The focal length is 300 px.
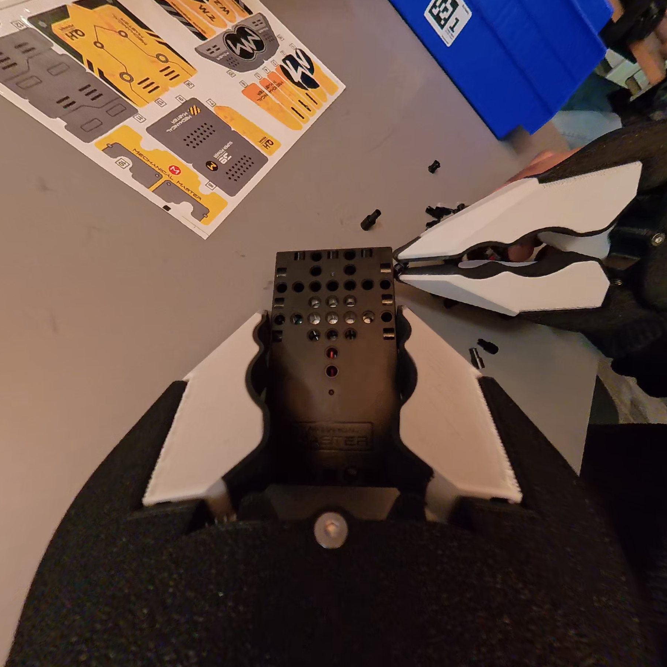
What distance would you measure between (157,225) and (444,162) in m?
0.263

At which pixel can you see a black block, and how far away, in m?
(332, 354), 0.130 m

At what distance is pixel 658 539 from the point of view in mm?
194

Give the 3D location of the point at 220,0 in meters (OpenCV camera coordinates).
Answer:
(-0.076, -0.224, 0.206)

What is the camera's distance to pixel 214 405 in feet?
0.267

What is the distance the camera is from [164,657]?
0.038m

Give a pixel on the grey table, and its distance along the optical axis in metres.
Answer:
(76, 332), 0.117 metres

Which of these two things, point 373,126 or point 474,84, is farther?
point 474,84

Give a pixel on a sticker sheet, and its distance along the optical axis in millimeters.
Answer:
(152, 91), 163 millimeters

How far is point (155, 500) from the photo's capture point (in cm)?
5.9

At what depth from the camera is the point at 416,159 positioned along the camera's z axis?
0.266m

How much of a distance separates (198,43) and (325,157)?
0.320 ft

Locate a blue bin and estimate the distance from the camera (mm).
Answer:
[515, 60], 303 mm

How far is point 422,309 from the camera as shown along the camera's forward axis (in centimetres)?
21.5

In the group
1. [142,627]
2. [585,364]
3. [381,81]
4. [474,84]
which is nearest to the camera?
[142,627]

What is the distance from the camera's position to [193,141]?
166 millimetres

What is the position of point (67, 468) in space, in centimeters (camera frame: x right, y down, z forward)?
(-9.4, 4.8, 10.4)

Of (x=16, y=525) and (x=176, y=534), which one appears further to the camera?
(x=16, y=525)

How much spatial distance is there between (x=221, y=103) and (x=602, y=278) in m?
0.231

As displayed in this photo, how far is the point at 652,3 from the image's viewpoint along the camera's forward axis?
95.2cm

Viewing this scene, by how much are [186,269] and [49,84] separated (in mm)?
102
